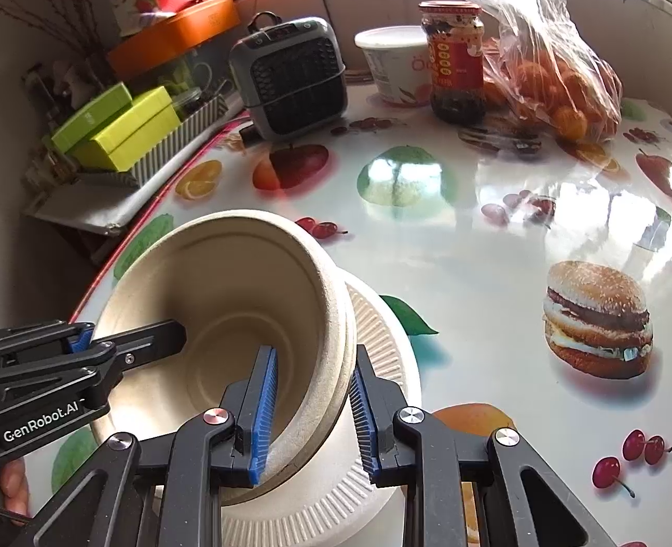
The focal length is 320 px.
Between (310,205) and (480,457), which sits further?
(310,205)

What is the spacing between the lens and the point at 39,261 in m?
0.70

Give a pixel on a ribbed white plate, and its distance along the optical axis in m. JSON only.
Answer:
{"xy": [377, 335], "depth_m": 0.158}

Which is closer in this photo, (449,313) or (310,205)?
(449,313)

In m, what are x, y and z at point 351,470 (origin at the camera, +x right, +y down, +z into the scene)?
(0.008, 0.085, 0.119)

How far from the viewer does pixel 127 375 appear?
0.13 meters

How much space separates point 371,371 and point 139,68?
691 millimetres

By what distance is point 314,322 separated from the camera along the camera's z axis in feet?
0.45

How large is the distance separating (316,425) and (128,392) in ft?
0.35

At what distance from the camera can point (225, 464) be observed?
0.208ft

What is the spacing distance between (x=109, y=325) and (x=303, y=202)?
0.19 m

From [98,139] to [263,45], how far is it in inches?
11.75

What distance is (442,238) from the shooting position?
8.54 inches

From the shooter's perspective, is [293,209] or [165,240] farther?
[293,209]

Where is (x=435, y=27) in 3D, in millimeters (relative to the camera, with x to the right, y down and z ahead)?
(103, -236, 230)

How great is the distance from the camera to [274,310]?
15.9 centimetres

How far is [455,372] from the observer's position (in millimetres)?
161

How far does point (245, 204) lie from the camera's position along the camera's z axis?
0.29 m
